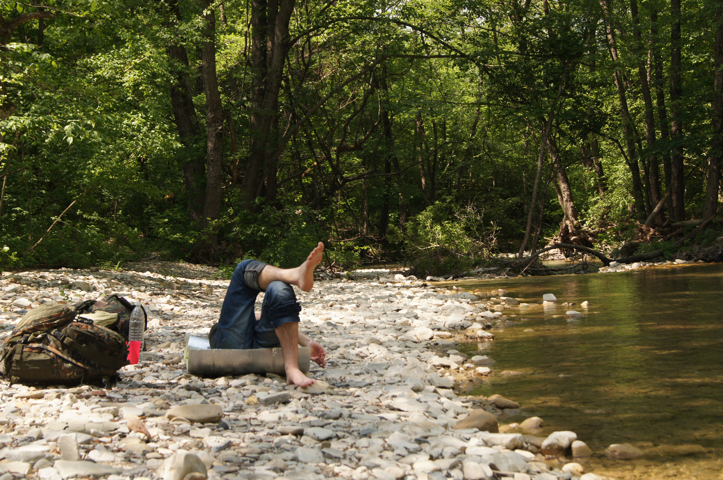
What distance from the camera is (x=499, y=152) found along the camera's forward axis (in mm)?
23562

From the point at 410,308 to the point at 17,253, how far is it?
246 inches

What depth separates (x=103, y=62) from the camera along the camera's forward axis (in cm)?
977

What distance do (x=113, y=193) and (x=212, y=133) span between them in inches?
119

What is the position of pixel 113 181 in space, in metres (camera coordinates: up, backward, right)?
(1.07, -9.84, -4.56)

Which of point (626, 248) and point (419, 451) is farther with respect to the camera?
point (626, 248)

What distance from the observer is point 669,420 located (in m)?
3.17

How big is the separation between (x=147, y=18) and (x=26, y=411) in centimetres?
958

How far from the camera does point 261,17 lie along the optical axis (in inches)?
550

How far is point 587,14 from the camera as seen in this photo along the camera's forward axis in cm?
1310

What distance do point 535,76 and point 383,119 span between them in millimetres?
7089

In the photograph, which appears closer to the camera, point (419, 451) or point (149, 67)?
point (419, 451)

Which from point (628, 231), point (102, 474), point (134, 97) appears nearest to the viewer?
point (102, 474)

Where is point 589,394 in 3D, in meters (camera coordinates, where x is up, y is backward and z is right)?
(-1.07, -3.69, 1.57)

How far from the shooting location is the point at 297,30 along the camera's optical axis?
46.9 ft

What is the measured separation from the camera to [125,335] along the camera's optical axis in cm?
375

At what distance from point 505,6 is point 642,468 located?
44.8ft

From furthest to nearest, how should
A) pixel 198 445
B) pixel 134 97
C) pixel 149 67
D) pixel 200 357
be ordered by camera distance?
pixel 134 97 → pixel 149 67 → pixel 200 357 → pixel 198 445

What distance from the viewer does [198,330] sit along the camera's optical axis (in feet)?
18.4

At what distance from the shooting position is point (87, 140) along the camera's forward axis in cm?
897

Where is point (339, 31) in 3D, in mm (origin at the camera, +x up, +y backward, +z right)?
(5572, -14273, -585)

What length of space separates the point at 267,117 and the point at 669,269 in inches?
410

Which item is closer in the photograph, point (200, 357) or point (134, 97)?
point (200, 357)
